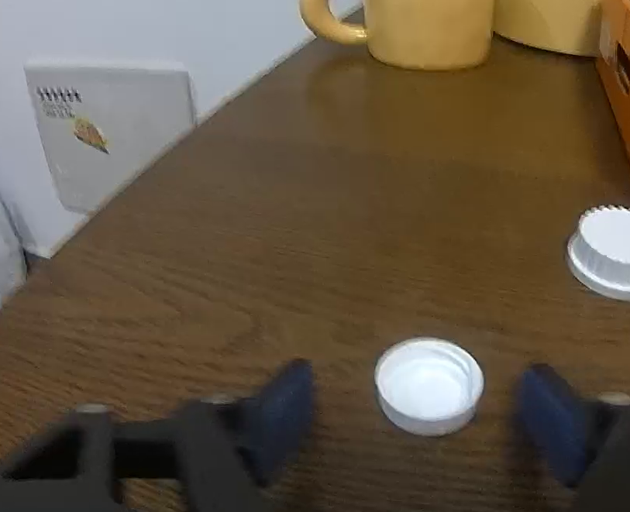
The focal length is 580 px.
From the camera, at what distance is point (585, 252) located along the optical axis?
0.195 m

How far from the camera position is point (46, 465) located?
0.282 feet

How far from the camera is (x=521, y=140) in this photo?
0.296 m

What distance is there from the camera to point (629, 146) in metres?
0.270

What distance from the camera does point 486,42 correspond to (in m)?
0.392

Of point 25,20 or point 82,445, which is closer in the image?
point 82,445

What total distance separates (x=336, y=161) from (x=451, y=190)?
62mm

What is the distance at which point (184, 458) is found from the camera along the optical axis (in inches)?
3.32

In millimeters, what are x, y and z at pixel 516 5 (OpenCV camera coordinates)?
(156, -202, 413)

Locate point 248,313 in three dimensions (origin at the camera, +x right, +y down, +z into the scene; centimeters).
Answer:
(-2.4, 2.0, 20.5)

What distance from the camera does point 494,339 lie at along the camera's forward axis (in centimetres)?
18.4

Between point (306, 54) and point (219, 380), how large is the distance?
0.314 meters

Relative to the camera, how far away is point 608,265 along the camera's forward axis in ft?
0.614

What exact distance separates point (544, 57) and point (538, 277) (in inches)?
10.72

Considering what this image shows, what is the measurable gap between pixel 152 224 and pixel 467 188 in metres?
0.146

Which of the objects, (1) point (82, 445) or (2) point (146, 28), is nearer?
(1) point (82, 445)

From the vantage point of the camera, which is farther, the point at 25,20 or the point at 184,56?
the point at 25,20
